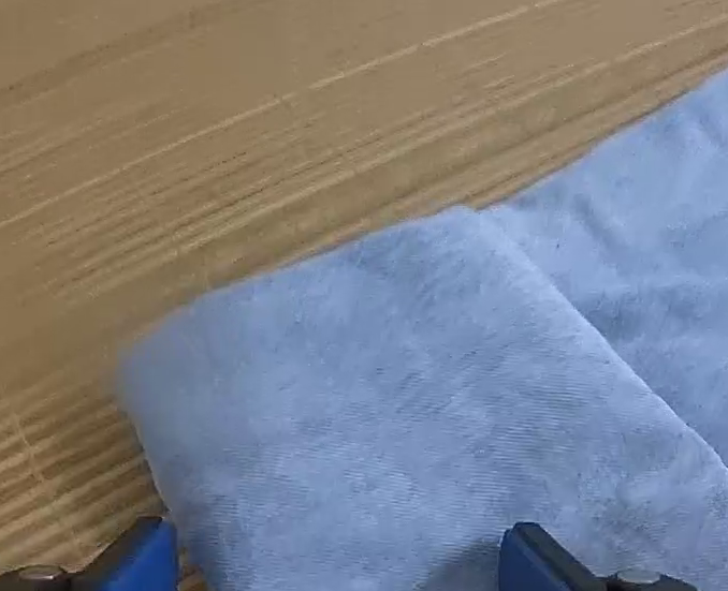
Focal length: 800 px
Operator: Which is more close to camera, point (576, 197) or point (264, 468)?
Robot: point (264, 468)
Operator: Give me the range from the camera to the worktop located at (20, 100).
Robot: 28.2 cm
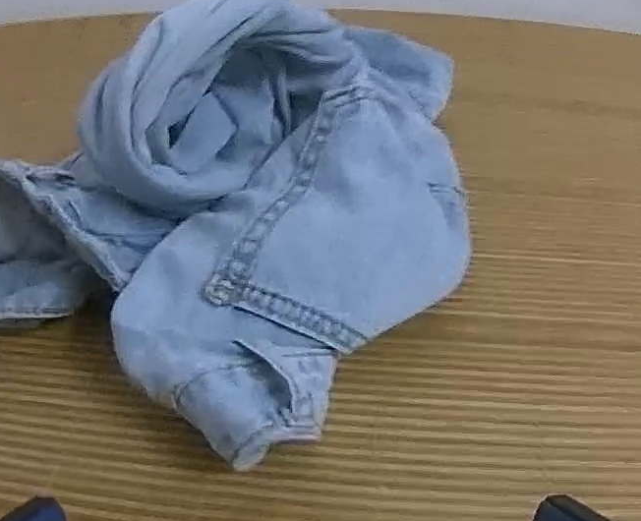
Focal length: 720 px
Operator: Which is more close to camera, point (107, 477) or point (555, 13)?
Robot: point (107, 477)
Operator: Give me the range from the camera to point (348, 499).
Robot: 24.4 cm
